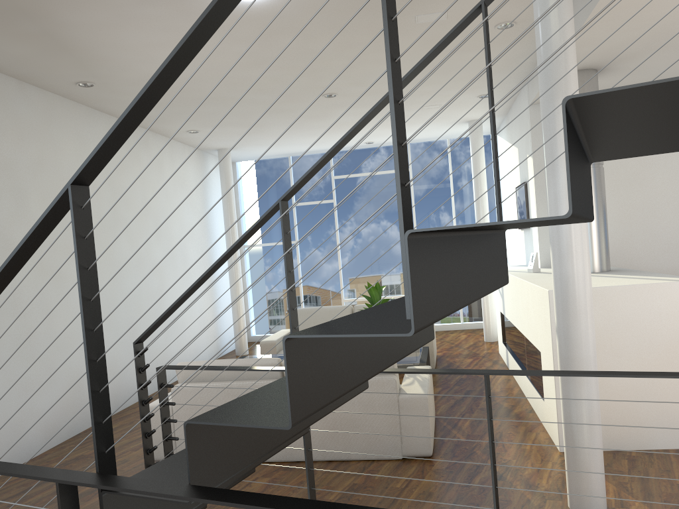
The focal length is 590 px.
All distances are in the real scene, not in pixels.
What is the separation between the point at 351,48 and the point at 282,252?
4317mm

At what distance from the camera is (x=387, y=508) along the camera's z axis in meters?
2.56

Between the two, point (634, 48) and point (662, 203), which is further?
point (662, 203)

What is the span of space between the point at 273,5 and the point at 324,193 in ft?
15.4

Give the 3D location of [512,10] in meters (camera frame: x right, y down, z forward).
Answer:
(0.98, -1.46, 3.32)

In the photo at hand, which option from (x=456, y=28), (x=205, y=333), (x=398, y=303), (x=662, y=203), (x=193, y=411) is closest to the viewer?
(x=398, y=303)

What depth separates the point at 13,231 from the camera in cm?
365

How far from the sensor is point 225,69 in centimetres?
394

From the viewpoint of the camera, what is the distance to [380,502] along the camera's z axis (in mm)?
2622

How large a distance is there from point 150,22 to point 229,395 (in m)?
2.03

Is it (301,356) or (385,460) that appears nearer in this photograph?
(301,356)

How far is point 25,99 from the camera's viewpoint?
12.6 ft

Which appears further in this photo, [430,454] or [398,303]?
[430,454]

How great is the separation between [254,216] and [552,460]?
562 cm

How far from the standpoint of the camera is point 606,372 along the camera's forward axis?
5.79ft

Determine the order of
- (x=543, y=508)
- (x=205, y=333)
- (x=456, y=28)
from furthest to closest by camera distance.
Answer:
(x=205, y=333) > (x=543, y=508) > (x=456, y=28)

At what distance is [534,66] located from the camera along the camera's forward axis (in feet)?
14.7

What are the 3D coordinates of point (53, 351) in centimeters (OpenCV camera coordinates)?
(-192, 55, 393)

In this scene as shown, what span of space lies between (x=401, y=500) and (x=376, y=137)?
495cm

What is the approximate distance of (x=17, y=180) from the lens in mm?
3718

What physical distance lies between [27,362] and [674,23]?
424cm

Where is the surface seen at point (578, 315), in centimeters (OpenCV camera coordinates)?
(94, 18, 232)

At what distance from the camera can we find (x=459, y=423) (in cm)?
366
